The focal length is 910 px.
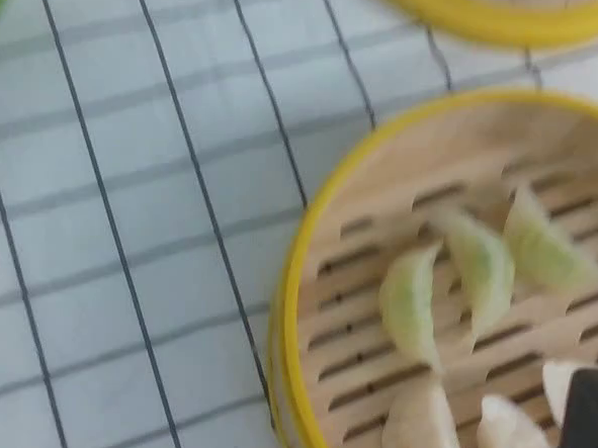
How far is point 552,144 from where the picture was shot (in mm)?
425

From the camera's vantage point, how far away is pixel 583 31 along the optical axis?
0.469 meters

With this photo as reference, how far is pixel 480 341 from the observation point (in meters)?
0.416

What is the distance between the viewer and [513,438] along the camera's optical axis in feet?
1.271

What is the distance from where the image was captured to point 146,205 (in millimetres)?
432

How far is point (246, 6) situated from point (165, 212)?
0.119 metres

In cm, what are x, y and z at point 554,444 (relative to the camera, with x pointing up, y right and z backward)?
(-9.4, 10.9, -39.7)

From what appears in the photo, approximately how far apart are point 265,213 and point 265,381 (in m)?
0.080

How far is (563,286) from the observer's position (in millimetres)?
411

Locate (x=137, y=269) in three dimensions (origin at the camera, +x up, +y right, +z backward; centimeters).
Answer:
(-2.1, -7.5, -42.3)

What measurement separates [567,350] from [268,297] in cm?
13.7

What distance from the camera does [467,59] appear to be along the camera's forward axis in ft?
1.574

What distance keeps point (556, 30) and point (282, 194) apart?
164mm

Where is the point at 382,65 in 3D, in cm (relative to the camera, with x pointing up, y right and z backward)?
(8.2, 4.3, -46.9)

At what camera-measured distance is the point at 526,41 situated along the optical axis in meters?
0.474

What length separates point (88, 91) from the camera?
0.444 meters

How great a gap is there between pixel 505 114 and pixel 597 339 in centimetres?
11.0

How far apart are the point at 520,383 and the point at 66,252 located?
0.702 feet
